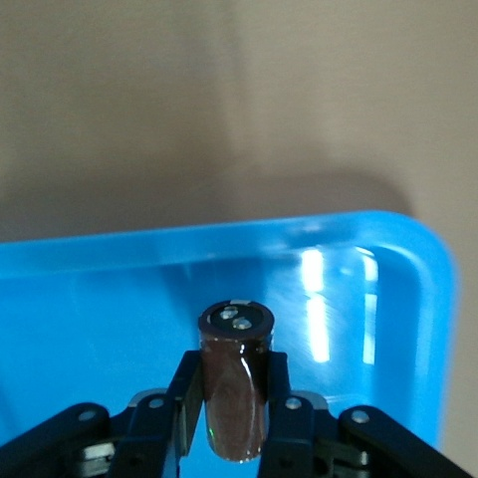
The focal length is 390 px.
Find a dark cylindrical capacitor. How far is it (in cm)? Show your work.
Location: (236, 328)
Endpoints: (227, 459), (237, 300)
Apparent size = √((237 - 227)² + (459 - 300)²) = 159 px
True size ≈ 6.5 cm
Depth = focal length × true size / apparent size = 390 × 6.5 / 159 = 15.9 cm
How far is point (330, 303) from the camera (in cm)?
18.5
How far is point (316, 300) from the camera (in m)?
0.184
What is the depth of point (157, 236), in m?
0.137
